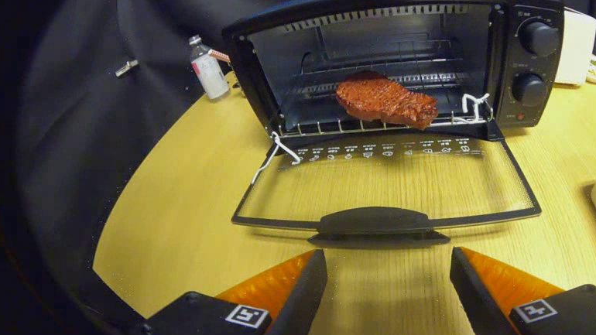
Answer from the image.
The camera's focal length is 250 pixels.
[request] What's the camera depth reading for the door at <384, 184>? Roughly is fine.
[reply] From the viewpoint of this photo, the door at <384, 184> is 0.24 metres away.
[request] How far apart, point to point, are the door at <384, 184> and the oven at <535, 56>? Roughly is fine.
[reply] The door at <384, 184> and the oven at <535, 56> sit about 0.21 metres from each other.
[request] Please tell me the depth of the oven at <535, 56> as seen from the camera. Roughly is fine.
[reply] The distance between the lens and the oven at <535, 56> is 0.13 metres.
